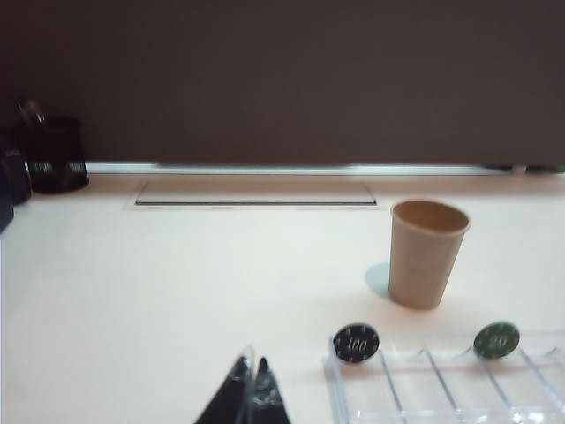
How far would my fingertips travel in a straight line to get to the cup at (422, 265)? Tell me briefly.
=> Distance is 30.9 centimeters.
Determine how far the end effector tips are from the green chip at (497, 339). Tell me briefly.
=> The gap is 30.8 centimeters.
